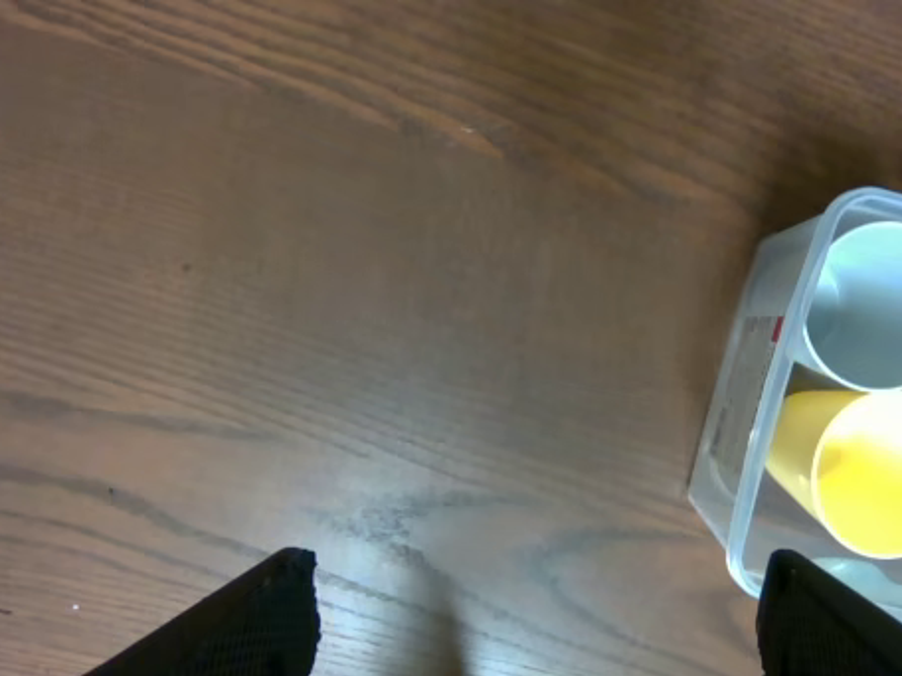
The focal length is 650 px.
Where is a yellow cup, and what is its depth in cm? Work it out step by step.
Location: (869, 453)
Opposite edges: (868, 394), (868, 556)
Size in the image = 556 - 394 = 162 px
Physical size ~ 7.5 cm
Distance = focal length * physical size / size in the image = 650 * 7.5 / 162 = 30.1 cm
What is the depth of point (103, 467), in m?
0.35
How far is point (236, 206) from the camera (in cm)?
34.5
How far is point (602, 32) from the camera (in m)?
0.35
